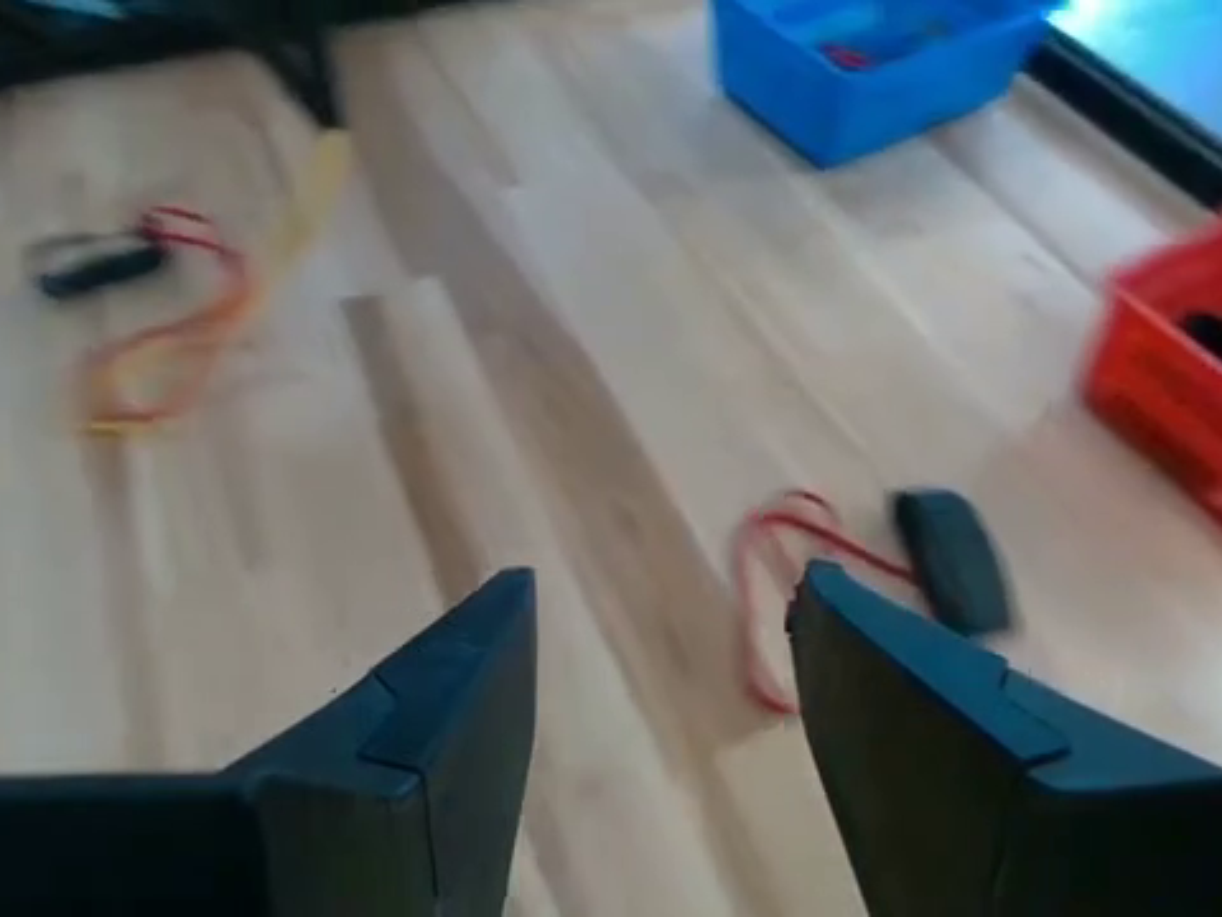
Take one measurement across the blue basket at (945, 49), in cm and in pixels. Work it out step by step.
Actual size ~ 15.0 cm
Edges: (721, 84), (1009, 84)
Size in pixels = 1009 - 721 = 288 px
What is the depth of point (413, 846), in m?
0.053
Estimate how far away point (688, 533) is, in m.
0.288
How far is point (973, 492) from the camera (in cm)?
30.1
